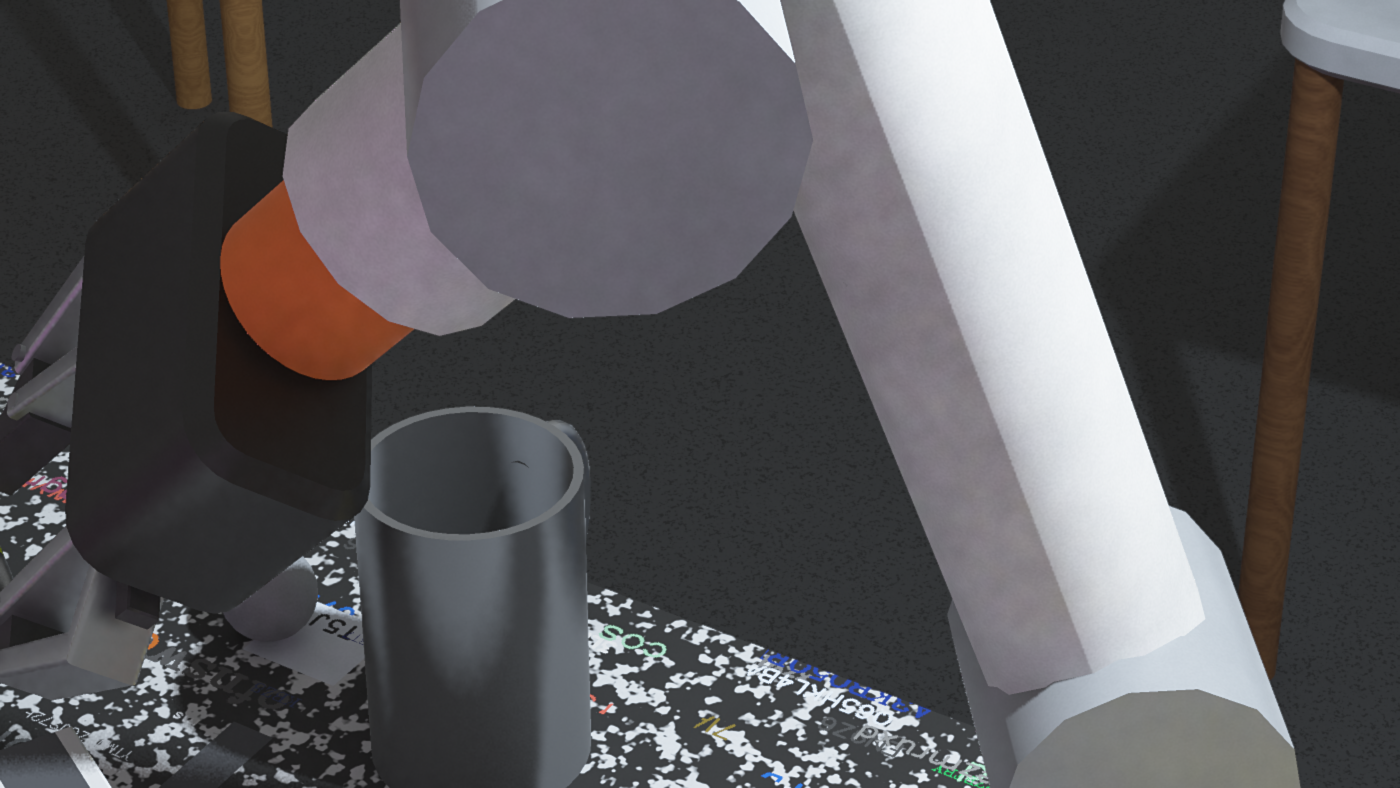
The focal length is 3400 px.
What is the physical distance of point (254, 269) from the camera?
750mm

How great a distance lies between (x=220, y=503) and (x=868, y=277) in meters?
0.166

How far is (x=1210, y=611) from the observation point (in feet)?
2.958

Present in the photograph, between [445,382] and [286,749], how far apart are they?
1.331 metres

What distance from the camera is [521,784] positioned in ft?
3.419

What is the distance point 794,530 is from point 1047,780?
137.2 centimetres

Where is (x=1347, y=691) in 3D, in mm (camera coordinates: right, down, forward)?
(401, 184, 2107)

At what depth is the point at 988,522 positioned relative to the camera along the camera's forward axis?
0.849m

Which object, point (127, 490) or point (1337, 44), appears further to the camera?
point (1337, 44)

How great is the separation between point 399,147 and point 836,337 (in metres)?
1.747

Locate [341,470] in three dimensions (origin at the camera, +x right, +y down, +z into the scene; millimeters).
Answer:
(-80, 17, 759)

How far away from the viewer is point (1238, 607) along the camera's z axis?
92.6 centimetres

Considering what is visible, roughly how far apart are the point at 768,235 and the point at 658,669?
17.22 inches

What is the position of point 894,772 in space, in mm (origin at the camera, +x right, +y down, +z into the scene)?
(61, 118, 1062)

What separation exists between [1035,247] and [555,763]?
12.00 inches

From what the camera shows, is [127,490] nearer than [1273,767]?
Yes

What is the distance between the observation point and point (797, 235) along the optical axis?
8.402 ft

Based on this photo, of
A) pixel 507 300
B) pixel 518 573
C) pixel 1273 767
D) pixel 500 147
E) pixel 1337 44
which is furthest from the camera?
pixel 1337 44

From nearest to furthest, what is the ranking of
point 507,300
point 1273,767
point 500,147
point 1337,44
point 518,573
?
1. point 500,147
2. point 507,300
3. point 1273,767
4. point 518,573
5. point 1337,44

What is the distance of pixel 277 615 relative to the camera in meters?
1.099

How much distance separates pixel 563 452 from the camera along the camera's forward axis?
102.9 centimetres

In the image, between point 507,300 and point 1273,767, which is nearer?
point 507,300

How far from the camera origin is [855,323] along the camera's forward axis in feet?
2.710
